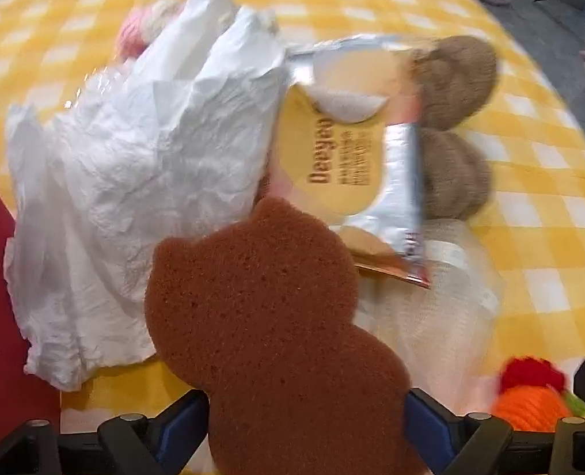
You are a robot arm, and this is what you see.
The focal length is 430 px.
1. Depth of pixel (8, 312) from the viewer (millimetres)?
approximately 122 mm
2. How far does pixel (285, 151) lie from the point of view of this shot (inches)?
approximately 7.3 in
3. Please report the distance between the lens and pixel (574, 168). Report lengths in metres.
approximately 0.277 m
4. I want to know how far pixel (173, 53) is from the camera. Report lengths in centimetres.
approximately 15.1 cm
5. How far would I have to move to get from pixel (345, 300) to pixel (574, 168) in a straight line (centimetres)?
approximately 26.2 cm
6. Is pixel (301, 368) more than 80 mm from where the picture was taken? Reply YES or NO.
YES
